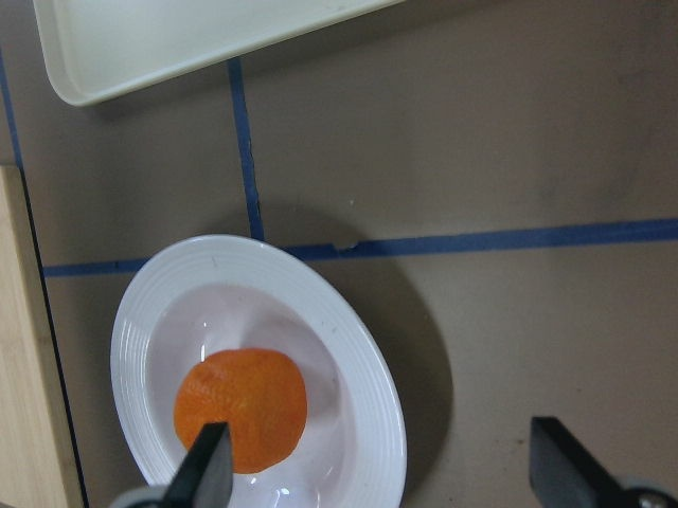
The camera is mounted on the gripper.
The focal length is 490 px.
(1) How much left-right adjustment before the fingers are lined up with the plate at (x=213, y=293)?
(1) 9.3 cm right (2) 9.3 cm left
Solution: (2) 9.3 cm left
(2) How far away is the orange at (x=250, y=388) from the hand's fingertips?
(1) 6.7 cm (2) 12.9 cm (3) 3.5 cm (4) 1.8 cm
Solution: (2) 12.9 cm
(3) How far forward until the jaws are level with the plate at (x=213, y=293)?
(1) 15.4 cm (2) 9.7 cm (3) 6.1 cm (4) 3.9 cm
Solution: (1) 15.4 cm
(4) how far is the plate at (x=213, y=293) off the gripper line vertically in the hand cam
Use cm.
Solution: 1.6 cm up
